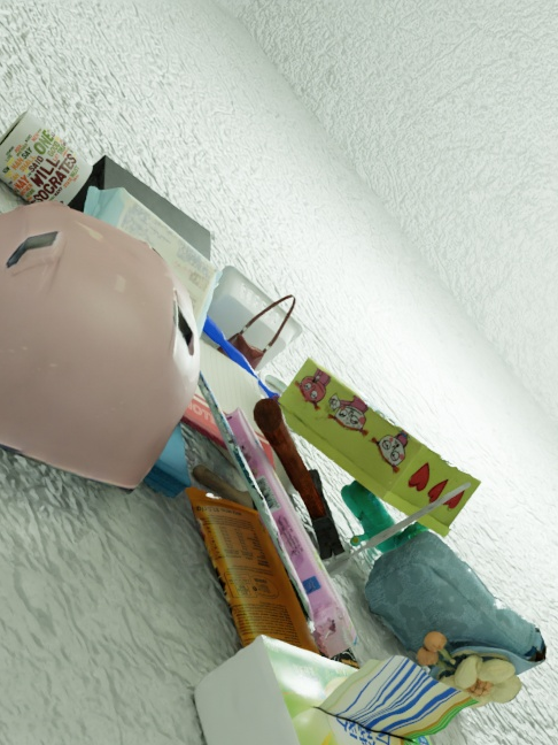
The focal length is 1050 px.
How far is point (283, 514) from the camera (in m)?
0.867
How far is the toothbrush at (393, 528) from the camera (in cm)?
104.7
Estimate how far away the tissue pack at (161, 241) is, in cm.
111.9
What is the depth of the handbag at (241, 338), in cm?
124.5
